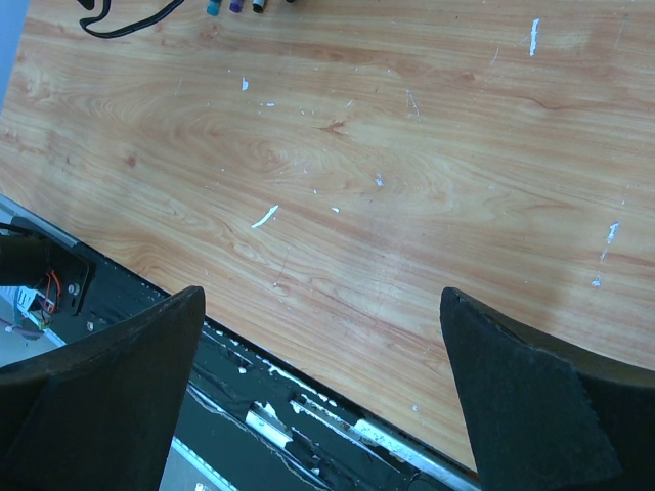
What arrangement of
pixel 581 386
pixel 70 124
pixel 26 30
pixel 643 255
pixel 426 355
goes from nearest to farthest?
pixel 581 386 → pixel 643 255 → pixel 426 355 → pixel 70 124 → pixel 26 30

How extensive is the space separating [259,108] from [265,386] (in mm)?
256

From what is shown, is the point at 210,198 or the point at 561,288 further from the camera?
the point at 210,198

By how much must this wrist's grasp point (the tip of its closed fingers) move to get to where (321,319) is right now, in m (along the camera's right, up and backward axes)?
(0.004, -0.044, -0.180)

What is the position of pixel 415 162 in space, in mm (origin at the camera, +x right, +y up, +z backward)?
(69, 62, -304)

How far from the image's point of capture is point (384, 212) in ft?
1.024

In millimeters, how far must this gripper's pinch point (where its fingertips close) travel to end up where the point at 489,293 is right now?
172

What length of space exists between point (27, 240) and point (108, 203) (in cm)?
11.6

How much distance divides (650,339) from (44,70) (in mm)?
751

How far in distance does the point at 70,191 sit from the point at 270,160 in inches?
12.52

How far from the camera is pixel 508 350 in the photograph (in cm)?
9.5

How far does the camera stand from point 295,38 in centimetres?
36.6

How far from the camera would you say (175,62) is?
440mm

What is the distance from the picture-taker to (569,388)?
72 mm

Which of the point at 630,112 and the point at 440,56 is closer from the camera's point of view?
the point at 630,112

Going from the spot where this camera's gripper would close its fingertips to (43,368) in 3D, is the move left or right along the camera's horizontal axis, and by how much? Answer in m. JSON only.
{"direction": "left", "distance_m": 0.046}

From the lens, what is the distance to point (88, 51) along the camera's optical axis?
0.522 m

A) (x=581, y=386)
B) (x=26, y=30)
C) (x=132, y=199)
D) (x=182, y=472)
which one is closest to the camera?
(x=581, y=386)

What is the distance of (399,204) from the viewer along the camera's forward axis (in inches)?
12.08

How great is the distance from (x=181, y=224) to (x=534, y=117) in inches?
13.10

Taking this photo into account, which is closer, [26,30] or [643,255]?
[643,255]

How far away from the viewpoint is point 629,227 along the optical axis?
0.238 metres

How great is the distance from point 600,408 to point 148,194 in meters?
0.455

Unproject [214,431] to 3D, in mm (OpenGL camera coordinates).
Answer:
(-103, -175, -368)

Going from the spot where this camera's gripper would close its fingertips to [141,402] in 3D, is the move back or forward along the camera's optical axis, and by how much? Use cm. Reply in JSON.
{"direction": "back", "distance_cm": 5.0}

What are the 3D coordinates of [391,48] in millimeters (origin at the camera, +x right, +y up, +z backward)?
(54, 157, -321)

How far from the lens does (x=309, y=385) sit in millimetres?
331
